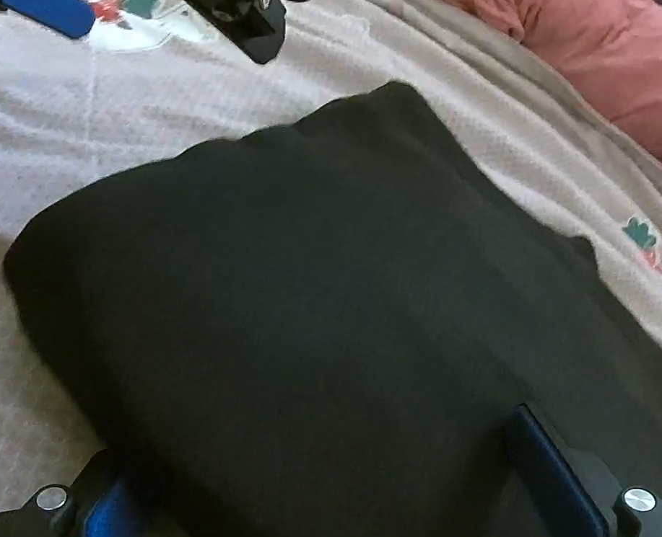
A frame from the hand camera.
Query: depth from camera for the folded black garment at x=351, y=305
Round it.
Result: 12 cm
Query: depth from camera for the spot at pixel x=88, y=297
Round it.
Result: 9 cm
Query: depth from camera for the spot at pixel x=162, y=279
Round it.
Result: 10 cm
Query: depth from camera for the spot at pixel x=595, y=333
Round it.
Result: 17 cm
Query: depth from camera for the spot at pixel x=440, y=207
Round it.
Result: 17 cm
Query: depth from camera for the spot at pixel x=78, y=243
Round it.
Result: 10 cm
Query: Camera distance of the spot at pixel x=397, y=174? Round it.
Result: 18 cm
